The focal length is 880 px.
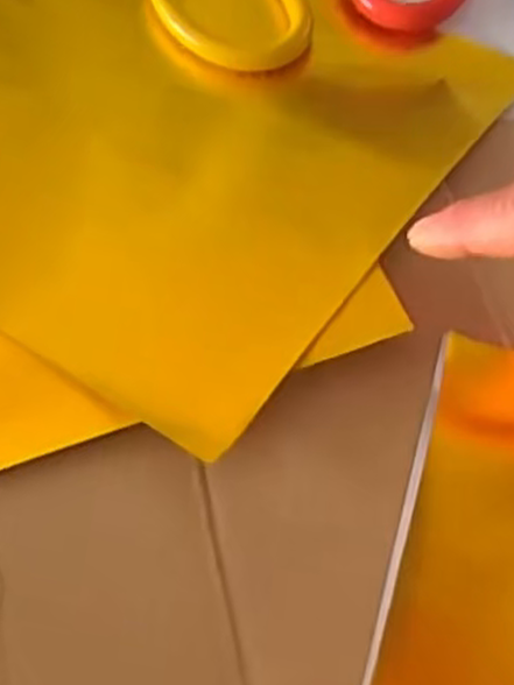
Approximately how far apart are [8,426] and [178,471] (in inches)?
2.12

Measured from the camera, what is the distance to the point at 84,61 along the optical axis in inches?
12.26

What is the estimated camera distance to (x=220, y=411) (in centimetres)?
24.3

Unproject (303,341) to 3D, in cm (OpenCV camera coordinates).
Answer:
(1.3, 0.0, 26.0)

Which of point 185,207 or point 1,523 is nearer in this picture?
point 1,523

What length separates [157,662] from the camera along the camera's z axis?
23.2cm

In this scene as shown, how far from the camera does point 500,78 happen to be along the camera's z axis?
0.320 m

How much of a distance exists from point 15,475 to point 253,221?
0.109 metres

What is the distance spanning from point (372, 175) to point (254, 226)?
0.044m

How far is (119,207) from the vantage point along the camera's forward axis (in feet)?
0.944

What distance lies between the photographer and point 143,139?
29.9 centimetres

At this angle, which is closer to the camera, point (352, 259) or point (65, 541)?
point (65, 541)

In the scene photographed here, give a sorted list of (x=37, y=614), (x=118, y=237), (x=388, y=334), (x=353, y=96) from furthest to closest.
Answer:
1. (x=353, y=96)
2. (x=118, y=237)
3. (x=388, y=334)
4. (x=37, y=614)

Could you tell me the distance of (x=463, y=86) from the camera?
322 millimetres

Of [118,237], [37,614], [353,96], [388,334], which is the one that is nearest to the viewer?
[37,614]

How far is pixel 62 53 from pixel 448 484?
0.199 metres

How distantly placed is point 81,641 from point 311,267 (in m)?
0.127

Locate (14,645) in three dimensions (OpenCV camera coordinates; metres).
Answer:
(-0.064, 0.080, 0.229)

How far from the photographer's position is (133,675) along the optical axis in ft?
0.755

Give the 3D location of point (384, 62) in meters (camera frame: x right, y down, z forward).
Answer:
(0.046, -0.102, 0.327)

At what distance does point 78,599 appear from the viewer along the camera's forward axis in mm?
236

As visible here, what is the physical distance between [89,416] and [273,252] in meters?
0.079

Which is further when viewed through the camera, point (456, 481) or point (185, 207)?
point (185, 207)
